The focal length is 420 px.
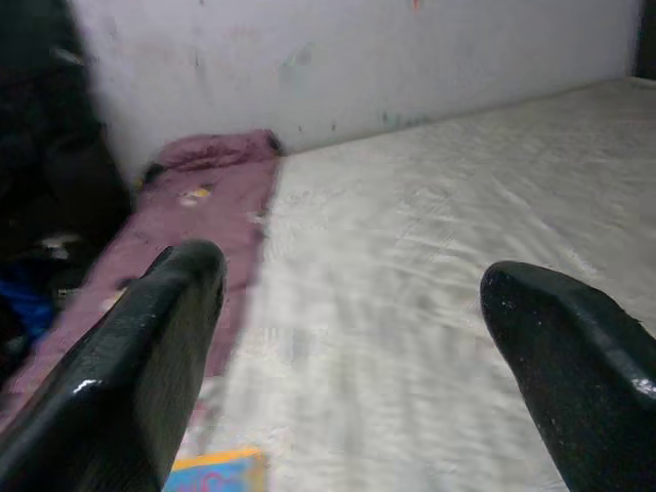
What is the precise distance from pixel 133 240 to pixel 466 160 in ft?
2.92

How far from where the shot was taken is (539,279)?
8.3 cm

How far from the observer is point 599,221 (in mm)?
746

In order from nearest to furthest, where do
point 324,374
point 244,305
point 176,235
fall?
point 324,374, point 244,305, point 176,235

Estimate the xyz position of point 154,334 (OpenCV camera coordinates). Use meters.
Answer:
(-0.027, 0.014, 0.065)

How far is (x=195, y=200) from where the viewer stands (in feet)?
3.93

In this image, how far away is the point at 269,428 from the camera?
52.4 cm

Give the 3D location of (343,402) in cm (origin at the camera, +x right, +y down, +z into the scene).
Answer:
(1.9, 20.1, 53.3)

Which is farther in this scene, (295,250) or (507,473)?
(295,250)

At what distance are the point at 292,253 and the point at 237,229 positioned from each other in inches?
7.02

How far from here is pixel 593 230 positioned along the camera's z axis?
28.67 inches

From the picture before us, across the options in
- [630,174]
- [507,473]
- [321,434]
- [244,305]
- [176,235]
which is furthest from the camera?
[176,235]

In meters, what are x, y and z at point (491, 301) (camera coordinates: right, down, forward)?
(0.039, 0.013, 0.099)

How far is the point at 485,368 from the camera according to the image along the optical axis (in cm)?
53.1

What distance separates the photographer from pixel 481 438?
45.3cm

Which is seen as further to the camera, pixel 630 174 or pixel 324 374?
pixel 630 174

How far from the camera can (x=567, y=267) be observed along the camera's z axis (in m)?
0.66

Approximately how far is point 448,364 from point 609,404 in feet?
1.70

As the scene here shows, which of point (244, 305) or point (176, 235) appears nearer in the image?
point (244, 305)

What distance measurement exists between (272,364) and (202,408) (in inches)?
4.43

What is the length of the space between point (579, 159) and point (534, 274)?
105.8 centimetres

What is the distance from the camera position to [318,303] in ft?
2.35

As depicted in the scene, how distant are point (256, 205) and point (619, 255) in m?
0.79
